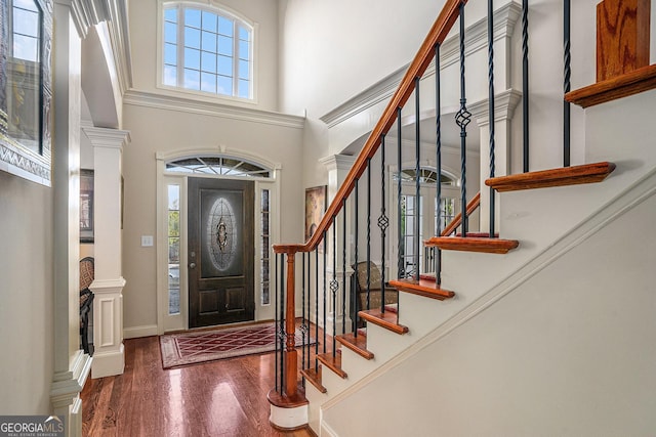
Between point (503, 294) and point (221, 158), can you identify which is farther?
point (221, 158)

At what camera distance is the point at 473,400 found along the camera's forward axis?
49.7 inches

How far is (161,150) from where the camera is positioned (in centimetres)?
442

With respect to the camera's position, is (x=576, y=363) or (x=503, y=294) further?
(x=503, y=294)

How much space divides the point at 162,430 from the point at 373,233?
3275 millimetres

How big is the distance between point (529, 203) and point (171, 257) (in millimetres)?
4422

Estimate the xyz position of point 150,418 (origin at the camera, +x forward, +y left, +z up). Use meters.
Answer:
(2.48, 1.28, -1.44)

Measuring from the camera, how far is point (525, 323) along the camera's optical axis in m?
1.10

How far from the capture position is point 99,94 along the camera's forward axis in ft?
9.29

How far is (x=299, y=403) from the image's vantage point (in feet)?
7.53

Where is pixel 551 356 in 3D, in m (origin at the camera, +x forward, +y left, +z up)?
(1.03, -0.67, -0.41)

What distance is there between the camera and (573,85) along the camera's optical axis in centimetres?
209

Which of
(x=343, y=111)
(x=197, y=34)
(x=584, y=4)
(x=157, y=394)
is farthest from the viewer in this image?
(x=197, y=34)

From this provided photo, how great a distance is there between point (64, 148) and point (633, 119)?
1.67 metres

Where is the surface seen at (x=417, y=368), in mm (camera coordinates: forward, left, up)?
(1494, -389, -653)

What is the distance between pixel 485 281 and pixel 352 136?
305cm

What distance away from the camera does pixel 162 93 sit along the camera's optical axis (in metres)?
4.90

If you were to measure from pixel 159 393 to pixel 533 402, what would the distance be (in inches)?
111

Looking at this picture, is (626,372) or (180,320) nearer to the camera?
(626,372)

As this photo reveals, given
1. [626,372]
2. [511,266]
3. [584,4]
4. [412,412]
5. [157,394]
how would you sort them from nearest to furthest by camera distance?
[626,372] → [511,266] → [412,412] → [584,4] → [157,394]

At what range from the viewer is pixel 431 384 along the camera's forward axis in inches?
56.2

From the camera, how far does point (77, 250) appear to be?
131cm

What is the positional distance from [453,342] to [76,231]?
150 cm
